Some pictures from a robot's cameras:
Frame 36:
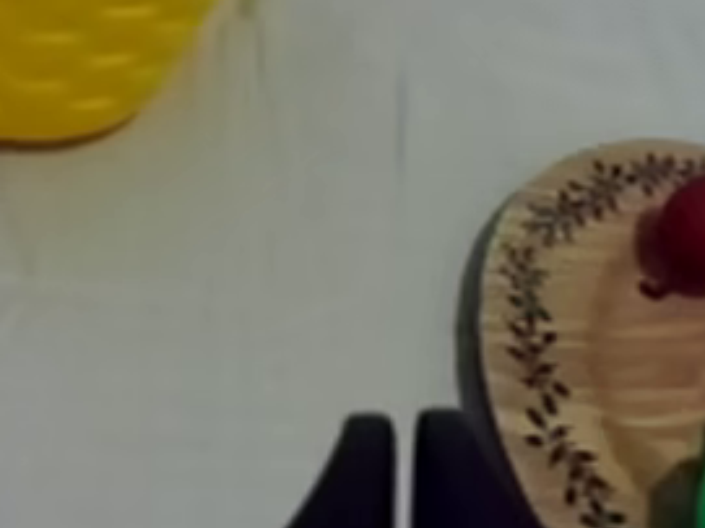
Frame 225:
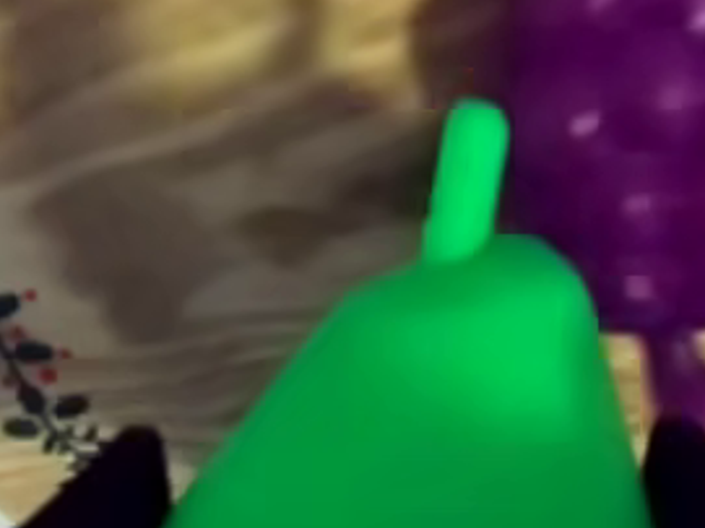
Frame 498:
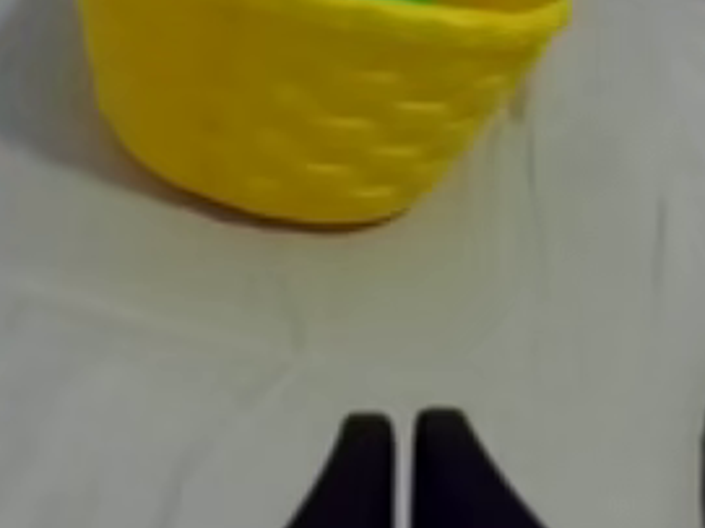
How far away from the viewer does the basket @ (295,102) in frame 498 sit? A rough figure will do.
36cm
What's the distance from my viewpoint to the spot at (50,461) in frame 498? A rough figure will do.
32cm
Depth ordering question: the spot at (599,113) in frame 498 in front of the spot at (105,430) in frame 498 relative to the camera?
No
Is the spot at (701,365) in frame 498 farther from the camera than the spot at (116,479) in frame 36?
Yes
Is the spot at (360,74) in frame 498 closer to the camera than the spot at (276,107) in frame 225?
No
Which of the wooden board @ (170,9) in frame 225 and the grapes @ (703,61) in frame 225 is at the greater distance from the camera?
The wooden board
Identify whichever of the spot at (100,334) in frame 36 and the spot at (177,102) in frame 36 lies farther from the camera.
The spot at (177,102) in frame 36
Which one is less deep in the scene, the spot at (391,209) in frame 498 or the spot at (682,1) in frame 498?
The spot at (391,209) in frame 498
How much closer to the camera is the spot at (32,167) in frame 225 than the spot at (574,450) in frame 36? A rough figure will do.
17cm
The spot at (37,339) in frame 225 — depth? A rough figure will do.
19cm
